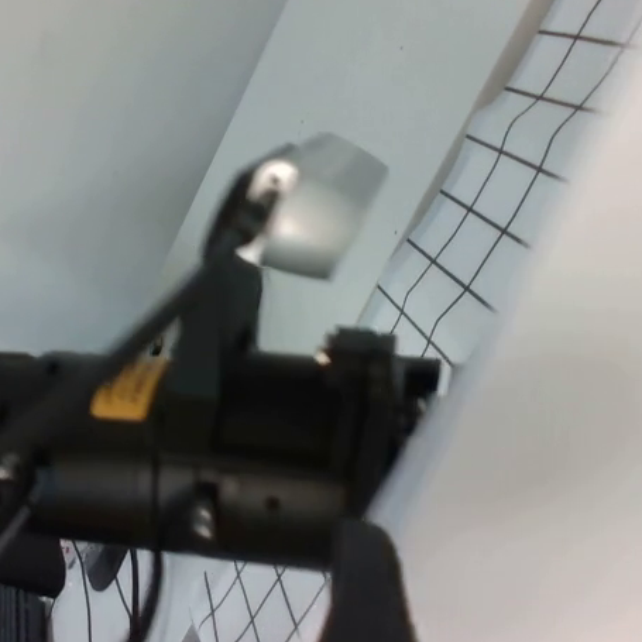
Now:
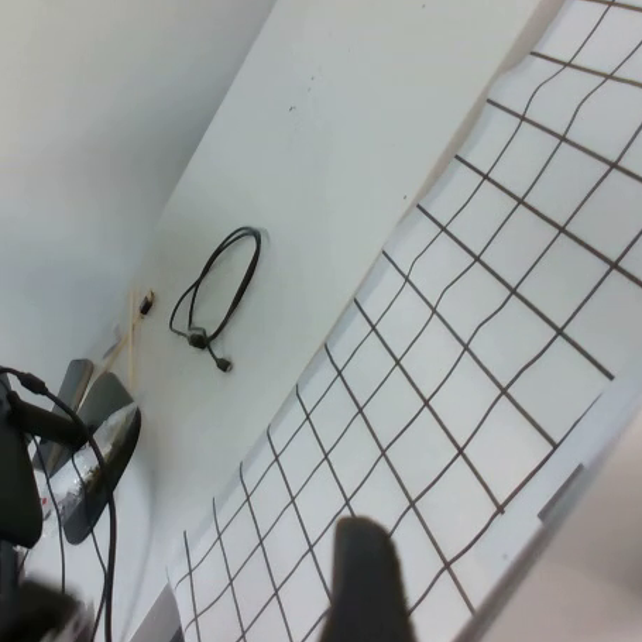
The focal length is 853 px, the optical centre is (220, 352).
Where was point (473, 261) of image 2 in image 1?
[463, 291]
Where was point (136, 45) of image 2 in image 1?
[131, 99]
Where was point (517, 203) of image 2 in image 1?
[500, 233]
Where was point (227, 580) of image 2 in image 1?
[249, 618]
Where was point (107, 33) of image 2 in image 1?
[103, 89]
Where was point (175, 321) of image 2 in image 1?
hidden
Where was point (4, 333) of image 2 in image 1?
hidden
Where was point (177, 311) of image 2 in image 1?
hidden
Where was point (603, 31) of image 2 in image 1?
[570, 64]
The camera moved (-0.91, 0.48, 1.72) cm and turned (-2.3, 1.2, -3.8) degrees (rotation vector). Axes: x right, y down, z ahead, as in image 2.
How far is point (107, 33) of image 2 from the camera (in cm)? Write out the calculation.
Match in image 1: (103, 89)
Lens distortion: small
With the camera's turn undone = (103, 89) rotated by (2.3, -1.2, 3.8) degrees = (102, 42)
Shift in y = 42 − 33 = 9 px, too small to triangulate
Estimated depth ≈ 121.3 cm
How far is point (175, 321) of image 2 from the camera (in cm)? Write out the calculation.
Match in image 1: hidden, so can't triangulate
Estimated depth ≈ 93.0 cm
